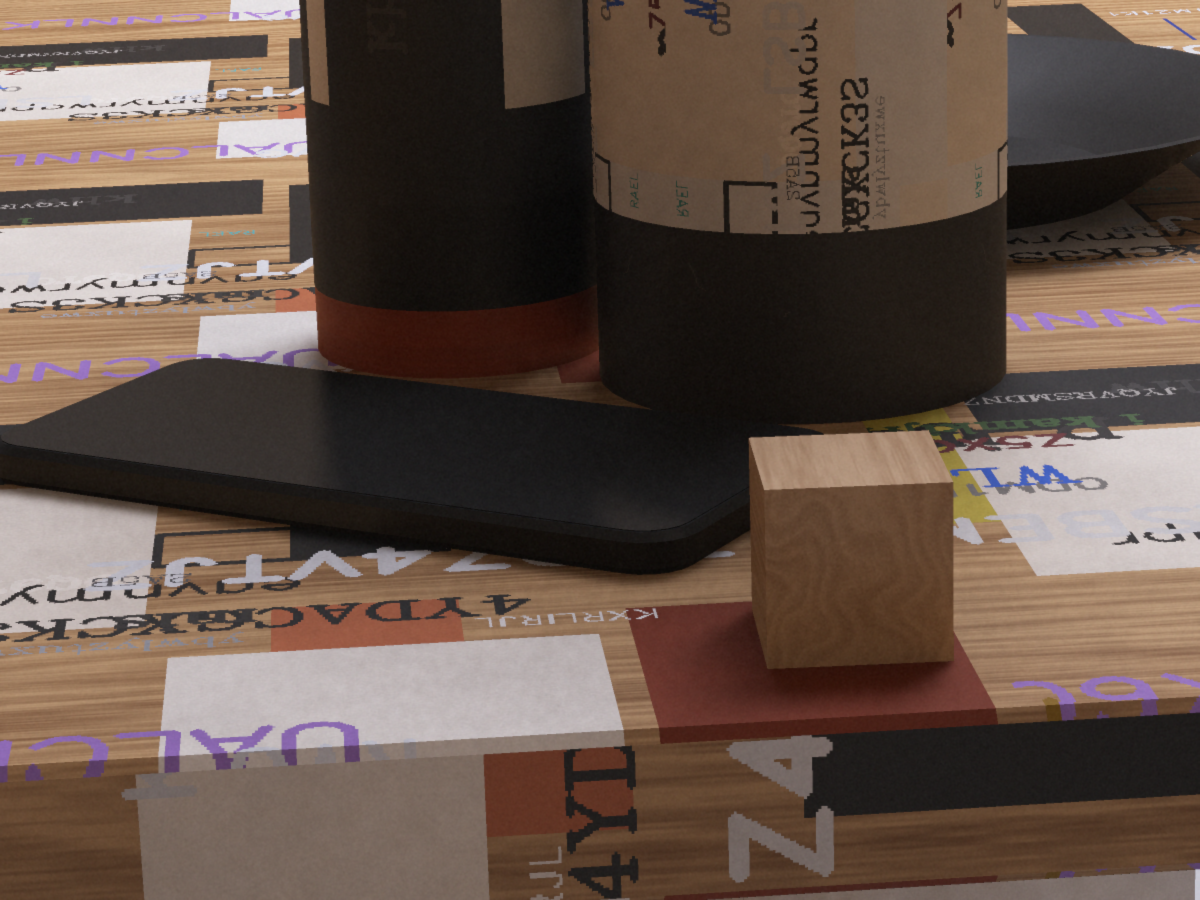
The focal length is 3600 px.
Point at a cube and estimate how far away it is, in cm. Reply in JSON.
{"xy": [851, 549], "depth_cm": 59.0}
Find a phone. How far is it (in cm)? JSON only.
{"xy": [405, 462], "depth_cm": 69.0}
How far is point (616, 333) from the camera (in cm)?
75.8
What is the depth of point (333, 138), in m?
0.777
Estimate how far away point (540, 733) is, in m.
0.570
